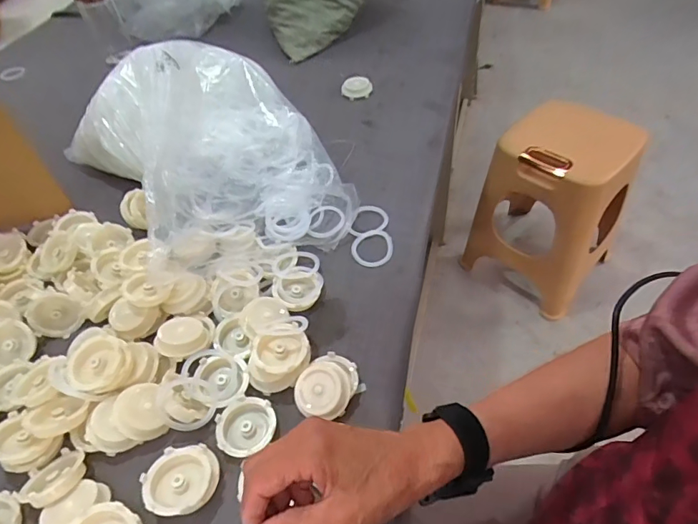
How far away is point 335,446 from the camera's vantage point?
0.307 metres

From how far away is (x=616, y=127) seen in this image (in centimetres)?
111.6

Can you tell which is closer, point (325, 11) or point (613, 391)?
point (613, 391)

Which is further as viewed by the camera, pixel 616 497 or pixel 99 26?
pixel 99 26

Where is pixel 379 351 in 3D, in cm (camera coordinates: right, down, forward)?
(3.4, 10.0, 51.2)

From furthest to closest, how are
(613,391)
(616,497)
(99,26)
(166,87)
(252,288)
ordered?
(99,26)
(166,87)
(252,288)
(613,391)
(616,497)

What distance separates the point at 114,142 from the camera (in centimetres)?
68.5

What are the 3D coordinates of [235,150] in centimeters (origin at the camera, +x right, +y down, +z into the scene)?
(-17.8, -17.5, 71.8)

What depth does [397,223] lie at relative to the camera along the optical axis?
655mm

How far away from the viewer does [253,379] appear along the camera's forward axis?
48.1cm

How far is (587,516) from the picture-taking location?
30.9 cm

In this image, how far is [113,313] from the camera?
0.528 metres

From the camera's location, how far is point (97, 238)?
2.068 ft

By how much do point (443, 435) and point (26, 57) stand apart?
5.028 feet

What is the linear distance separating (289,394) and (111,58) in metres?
0.910

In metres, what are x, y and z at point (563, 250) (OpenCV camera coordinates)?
(0.598, -0.031, 1.271)

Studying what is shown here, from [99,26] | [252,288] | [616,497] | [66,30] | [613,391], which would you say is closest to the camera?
[616,497]

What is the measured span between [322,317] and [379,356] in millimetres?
87

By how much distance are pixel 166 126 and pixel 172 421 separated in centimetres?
44.2

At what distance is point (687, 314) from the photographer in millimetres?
329

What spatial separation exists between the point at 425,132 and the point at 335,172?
0.316 m

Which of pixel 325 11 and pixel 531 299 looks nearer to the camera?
pixel 325 11

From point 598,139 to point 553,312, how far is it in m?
0.588
